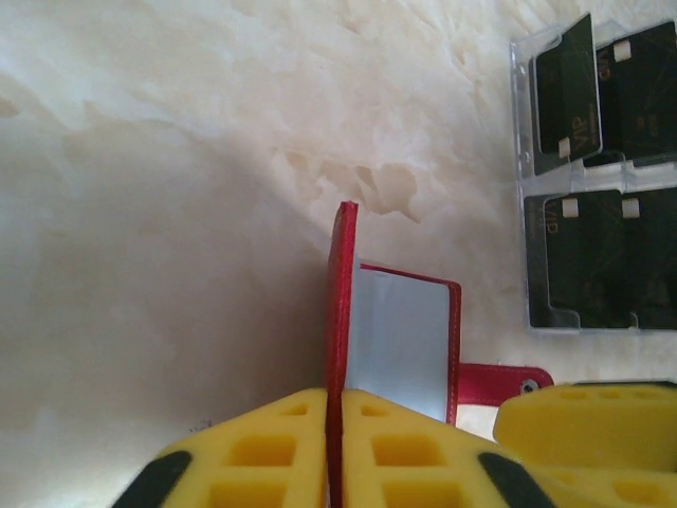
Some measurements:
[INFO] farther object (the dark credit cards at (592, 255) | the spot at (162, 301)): the dark credit cards at (592, 255)
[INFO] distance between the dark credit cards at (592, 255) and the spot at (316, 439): 25 cm
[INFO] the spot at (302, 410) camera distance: 8 cm
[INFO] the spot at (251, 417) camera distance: 8 cm
